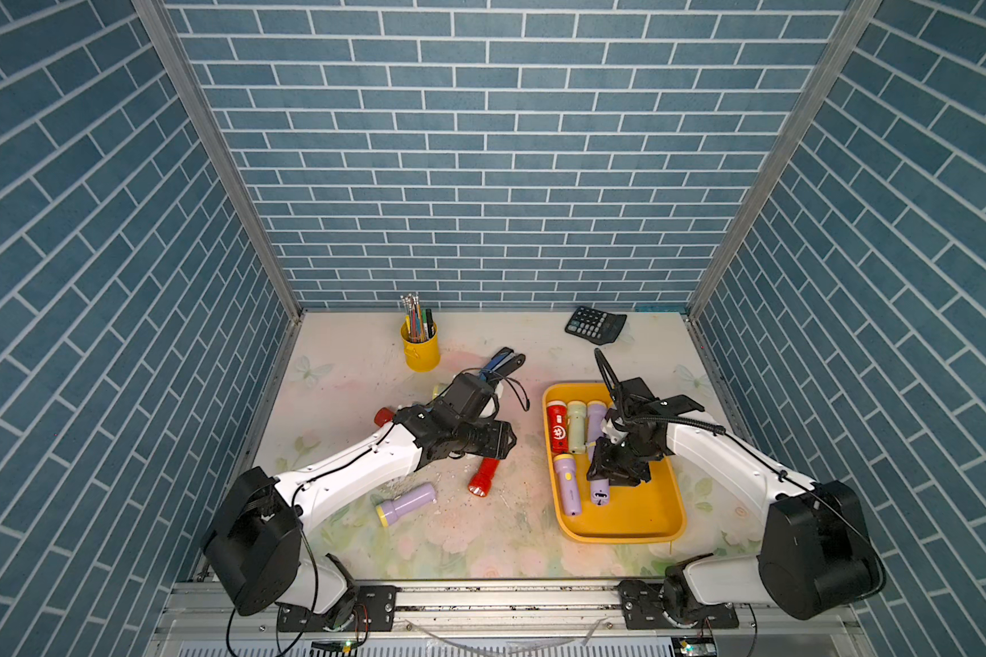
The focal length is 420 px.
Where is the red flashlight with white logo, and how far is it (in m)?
(557, 412), 0.987 m
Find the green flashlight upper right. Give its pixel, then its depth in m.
(577, 410), 0.982 m
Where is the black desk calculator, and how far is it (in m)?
(598, 327), 1.175 m
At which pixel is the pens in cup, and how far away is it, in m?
(419, 326), 1.053 m
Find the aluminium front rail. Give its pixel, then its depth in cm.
(441, 633), 73.4 cm
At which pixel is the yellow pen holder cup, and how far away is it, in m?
(423, 357), 1.053 m
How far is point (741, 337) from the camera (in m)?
1.069
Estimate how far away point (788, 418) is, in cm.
90.3
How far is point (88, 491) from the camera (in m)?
0.604
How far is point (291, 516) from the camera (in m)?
0.420
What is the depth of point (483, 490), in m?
0.873
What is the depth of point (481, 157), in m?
0.926
